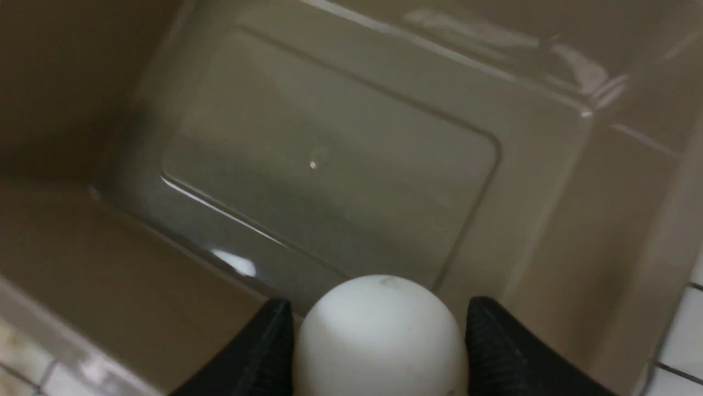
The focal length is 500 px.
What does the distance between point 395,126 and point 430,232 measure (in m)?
0.066

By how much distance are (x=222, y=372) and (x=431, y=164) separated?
0.217m

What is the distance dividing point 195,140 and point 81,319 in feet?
0.476

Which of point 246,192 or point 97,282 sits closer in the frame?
point 97,282

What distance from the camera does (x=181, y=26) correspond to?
33.2 centimetres

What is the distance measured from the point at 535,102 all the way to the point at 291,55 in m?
0.151

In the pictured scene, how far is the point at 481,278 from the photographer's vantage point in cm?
26.9

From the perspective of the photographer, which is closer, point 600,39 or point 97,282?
point 600,39

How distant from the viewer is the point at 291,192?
11.92 inches

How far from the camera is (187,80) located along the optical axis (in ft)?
1.090

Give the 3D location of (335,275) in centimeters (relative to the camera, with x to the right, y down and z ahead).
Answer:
(-1.5, 4.0, 28.8)

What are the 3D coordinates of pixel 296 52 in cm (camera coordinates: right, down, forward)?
(-4.2, -9.8, 31.6)

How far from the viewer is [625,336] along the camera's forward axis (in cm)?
15.8

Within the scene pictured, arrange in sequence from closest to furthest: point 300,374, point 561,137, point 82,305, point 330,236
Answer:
point 300,374
point 82,305
point 561,137
point 330,236

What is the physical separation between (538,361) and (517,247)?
7.46 inches

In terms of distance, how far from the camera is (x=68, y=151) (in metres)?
0.294

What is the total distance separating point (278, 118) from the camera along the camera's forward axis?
0.312 meters

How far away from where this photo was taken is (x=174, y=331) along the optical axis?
228mm

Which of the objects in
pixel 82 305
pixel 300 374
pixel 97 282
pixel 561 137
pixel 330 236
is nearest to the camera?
pixel 300 374

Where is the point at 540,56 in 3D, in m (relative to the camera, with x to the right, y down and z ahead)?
(0.087, -0.074, 0.246)

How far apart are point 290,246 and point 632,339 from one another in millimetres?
191

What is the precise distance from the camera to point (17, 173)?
0.895ft

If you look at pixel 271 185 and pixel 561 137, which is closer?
pixel 561 137
